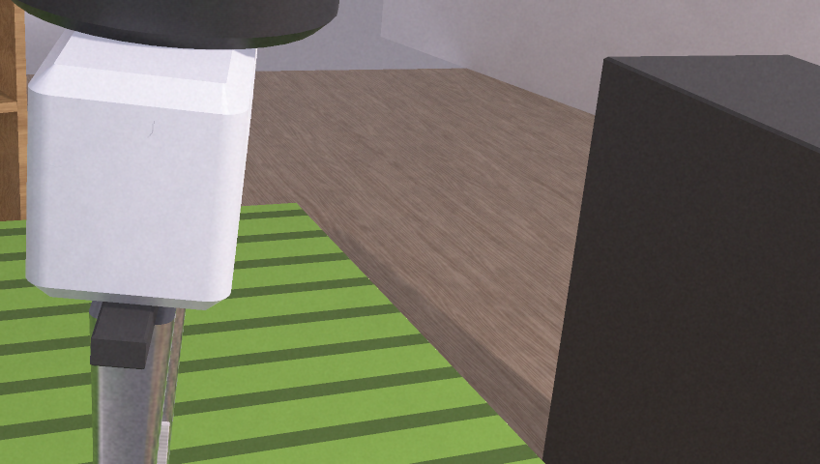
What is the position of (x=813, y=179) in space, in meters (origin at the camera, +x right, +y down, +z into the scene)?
(0.428, -0.056, 1.236)

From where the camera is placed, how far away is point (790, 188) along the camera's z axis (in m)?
1.27

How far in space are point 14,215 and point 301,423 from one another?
946mm

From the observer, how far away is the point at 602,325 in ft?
5.32

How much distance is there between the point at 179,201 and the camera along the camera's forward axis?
0.19 meters

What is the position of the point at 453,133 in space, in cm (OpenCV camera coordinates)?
(14.9, -34.1, 404.9)

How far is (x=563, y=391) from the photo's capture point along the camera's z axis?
1.73 meters

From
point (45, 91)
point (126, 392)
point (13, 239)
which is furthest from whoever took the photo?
point (13, 239)

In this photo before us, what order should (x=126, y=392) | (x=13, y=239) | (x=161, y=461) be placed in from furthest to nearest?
(x=13, y=239)
(x=161, y=461)
(x=126, y=392)

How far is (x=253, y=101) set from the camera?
4.21m

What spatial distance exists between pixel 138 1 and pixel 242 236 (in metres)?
0.85

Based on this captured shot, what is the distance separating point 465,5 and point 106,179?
4871 millimetres

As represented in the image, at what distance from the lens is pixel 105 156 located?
18.7cm

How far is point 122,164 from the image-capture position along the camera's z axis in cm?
18.8

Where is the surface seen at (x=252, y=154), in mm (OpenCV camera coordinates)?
(-489, -242, 3634)

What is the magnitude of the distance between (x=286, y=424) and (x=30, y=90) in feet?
1.92

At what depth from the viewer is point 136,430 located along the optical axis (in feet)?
0.72

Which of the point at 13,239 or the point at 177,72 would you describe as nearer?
the point at 177,72

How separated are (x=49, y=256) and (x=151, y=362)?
0.03m

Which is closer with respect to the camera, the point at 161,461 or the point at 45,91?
the point at 45,91

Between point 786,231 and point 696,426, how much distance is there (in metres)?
0.30

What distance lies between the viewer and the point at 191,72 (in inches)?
7.48
